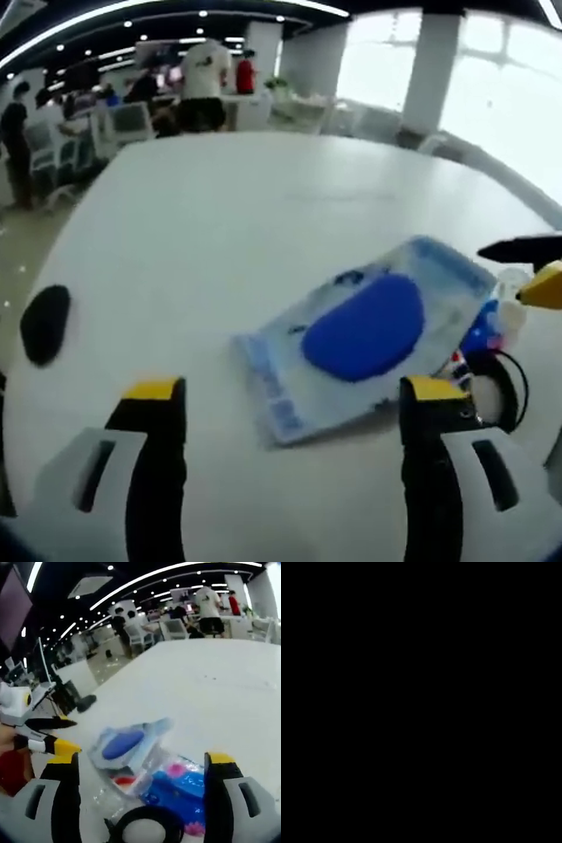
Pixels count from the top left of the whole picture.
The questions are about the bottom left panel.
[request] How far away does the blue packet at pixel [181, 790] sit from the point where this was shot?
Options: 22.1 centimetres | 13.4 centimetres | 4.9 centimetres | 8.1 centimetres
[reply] 13.4 centimetres
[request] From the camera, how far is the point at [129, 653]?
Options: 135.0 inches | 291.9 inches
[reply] 135.0 inches
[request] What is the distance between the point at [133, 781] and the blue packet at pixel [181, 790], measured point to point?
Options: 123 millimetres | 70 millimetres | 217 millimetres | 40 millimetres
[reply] 70 millimetres
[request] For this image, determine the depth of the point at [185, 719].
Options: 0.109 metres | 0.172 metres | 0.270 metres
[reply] 0.270 metres
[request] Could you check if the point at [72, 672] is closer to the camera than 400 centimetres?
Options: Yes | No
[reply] Yes
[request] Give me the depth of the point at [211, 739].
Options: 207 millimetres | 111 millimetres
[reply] 207 millimetres
